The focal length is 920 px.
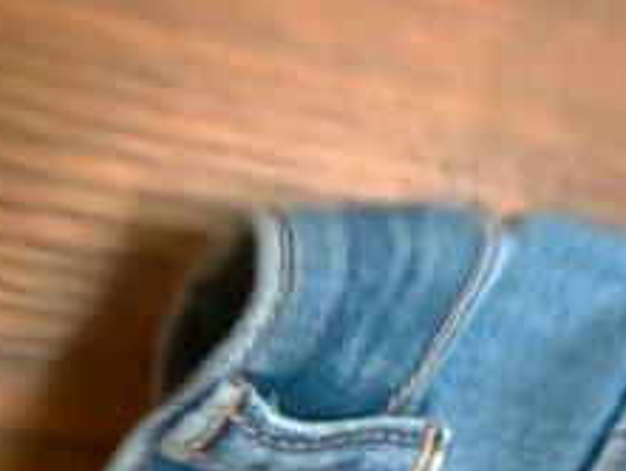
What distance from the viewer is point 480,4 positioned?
0.175 m

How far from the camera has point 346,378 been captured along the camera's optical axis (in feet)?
0.444

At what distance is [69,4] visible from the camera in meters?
0.151

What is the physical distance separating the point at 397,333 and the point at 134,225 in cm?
4.6

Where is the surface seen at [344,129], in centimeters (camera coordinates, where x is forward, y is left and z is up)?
(16.5, -0.4, 1.8)

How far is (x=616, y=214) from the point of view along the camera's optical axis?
0.180 metres

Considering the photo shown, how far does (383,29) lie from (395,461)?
75 millimetres

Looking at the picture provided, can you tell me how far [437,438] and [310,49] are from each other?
0.224 feet

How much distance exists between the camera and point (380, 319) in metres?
0.139

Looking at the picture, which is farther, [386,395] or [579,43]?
[579,43]

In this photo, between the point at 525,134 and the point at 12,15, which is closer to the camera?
the point at 12,15

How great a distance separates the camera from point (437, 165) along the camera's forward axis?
170mm

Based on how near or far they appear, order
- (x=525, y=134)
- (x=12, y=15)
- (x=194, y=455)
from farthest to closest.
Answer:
(x=525, y=134) > (x=12, y=15) > (x=194, y=455)

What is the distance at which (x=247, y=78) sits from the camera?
160 millimetres

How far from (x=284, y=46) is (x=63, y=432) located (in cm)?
7.5

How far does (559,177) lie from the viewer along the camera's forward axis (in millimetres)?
177

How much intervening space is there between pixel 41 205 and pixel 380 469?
0.221 feet

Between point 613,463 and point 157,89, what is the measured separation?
92mm

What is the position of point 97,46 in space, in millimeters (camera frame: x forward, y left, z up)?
(152, 36, 31)

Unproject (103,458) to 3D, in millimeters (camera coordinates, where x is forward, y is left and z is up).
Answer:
(147, 34, -37)

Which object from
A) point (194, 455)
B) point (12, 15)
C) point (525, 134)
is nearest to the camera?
point (194, 455)

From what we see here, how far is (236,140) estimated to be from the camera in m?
0.159
